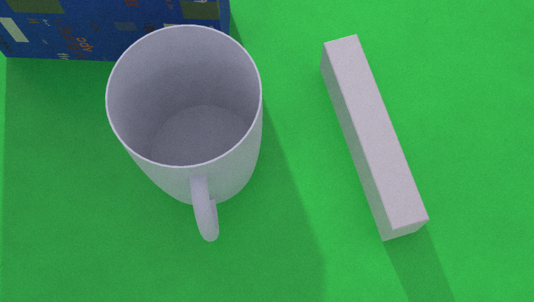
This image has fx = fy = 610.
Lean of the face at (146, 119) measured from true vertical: 5°
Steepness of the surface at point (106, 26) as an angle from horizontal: 90°
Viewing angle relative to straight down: 19°
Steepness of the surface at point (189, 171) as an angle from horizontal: 90°
